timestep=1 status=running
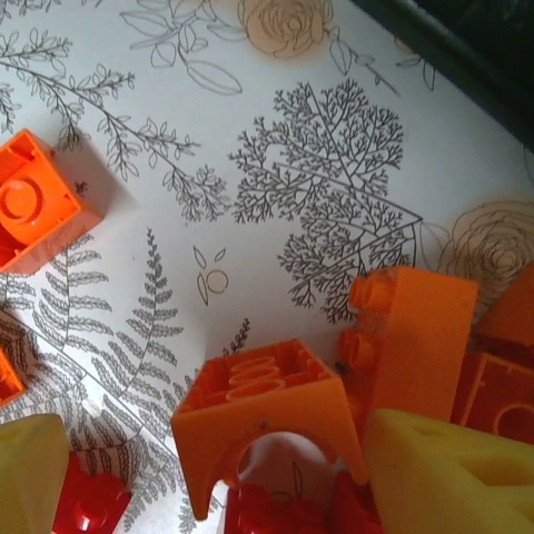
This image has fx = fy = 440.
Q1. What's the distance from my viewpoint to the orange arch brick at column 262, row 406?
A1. 7.6cm

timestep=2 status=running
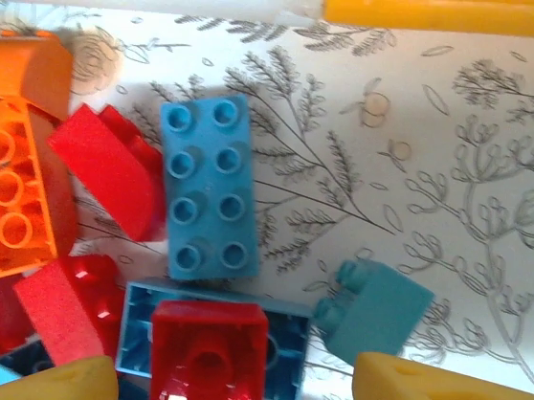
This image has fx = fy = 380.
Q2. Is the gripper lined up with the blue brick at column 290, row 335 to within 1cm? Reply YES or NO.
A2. NO

